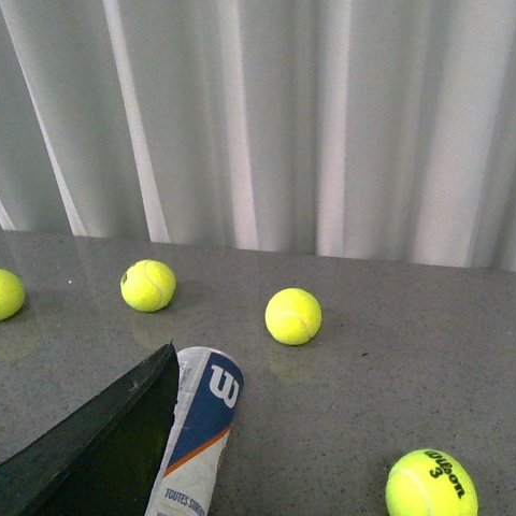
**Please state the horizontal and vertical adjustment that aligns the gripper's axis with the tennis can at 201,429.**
You'd move 99 mm left and 213 mm down.

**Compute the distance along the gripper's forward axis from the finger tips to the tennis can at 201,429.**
150 mm or so.

